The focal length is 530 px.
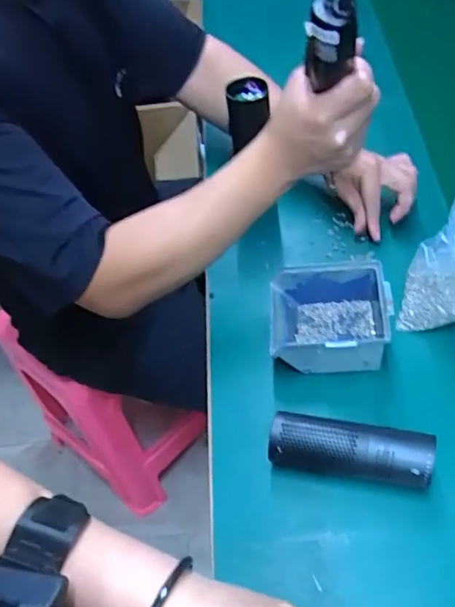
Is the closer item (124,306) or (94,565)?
(94,565)

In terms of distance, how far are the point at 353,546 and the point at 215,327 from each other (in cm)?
35.9

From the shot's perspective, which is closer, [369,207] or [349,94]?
[349,94]

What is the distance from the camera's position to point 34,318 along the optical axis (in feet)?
2.913

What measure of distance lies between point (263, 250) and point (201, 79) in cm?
28.4

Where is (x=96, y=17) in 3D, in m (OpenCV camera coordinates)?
(-0.154, -0.339, 0.748)

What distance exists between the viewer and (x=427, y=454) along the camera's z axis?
0.477m

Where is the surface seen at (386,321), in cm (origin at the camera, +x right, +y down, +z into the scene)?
(17.7, 2.1, 57.9)

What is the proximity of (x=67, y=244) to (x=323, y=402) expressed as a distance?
321mm

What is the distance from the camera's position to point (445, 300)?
617 millimetres

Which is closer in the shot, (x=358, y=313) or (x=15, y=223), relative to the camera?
(x=15, y=223)

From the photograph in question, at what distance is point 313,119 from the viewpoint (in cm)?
53.0

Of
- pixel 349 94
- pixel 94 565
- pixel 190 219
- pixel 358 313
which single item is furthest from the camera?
pixel 358 313

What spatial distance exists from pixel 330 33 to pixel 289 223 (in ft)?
1.077

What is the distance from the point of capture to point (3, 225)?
582mm

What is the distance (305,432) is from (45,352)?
0.561 meters

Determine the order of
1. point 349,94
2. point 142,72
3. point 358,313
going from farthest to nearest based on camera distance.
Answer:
point 142,72 > point 358,313 > point 349,94

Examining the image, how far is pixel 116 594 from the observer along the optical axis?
0.297 meters

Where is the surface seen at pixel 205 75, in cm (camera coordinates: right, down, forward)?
(-2.6, -32.4, 86.3)

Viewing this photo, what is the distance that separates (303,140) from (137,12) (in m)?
0.366

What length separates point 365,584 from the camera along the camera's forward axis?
456mm

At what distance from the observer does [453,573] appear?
1.459ft

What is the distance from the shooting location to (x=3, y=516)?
1.025 ft
